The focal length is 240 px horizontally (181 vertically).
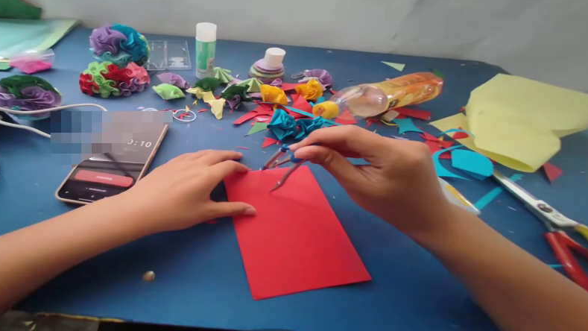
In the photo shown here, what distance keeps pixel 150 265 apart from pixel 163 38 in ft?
1.717

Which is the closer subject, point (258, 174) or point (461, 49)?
point (258, 174)

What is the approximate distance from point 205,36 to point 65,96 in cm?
23.7

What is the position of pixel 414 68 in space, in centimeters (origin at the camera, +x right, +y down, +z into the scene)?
(23.9, -27.3, 56.8)

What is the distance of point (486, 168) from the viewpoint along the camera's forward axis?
38.0 cm

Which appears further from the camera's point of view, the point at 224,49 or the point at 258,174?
the point at 224,49

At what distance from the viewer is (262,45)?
53.3cm

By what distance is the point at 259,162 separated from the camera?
294mm

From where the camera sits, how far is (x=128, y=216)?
152 millimetres

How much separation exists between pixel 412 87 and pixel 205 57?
0.990 ft

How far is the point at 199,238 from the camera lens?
22.1 centimetres

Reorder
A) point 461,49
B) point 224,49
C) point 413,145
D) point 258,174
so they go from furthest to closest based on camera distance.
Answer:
point 461,49, point 224,49, point 258,174, point 413,145

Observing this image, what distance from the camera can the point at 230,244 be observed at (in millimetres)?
228

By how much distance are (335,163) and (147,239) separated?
0.629 feet

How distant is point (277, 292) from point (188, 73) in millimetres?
411

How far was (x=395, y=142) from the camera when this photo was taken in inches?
6.91

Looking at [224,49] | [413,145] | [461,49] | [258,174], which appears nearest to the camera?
[413,145]

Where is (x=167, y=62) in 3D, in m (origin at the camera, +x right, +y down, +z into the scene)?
(-0.219, -0.244, 0.355)

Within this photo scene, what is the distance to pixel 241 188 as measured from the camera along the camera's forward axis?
0.860ft

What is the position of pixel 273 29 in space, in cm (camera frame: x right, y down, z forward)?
(-3.9, -38.8, 48.3)

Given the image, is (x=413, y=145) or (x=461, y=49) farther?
(x=461, y=49)

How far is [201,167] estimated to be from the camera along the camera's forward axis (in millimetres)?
209

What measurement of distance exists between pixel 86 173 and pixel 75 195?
31 millimetres
